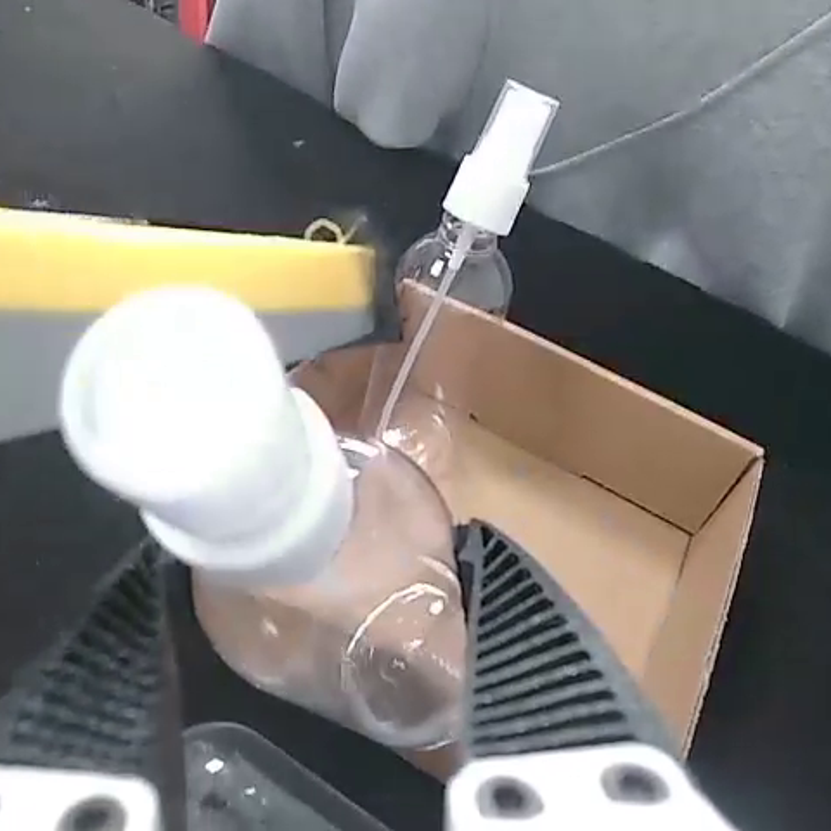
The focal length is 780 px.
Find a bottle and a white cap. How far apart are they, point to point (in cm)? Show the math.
Bottle: pixel (312, 535), depth: about 10.6 cm
White cap: pixel (485, 198), depth: about 23.7 cm
Difference across the image: about 9.2 cm
Depth difference = 23.7 - 10.6 = 13.1 cm
Distance = sqrt(difference across the image^2 + depth difference^2) = sqrt(9.2^2 + 13.1^2) = 16.0 cm
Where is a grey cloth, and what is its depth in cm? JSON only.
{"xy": [736, 142], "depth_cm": 37.5}
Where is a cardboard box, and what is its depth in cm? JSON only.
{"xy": [629, 492], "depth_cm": 31.0}
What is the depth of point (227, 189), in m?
0.405
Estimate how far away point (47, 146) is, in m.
0.406
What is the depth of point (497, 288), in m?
0.260
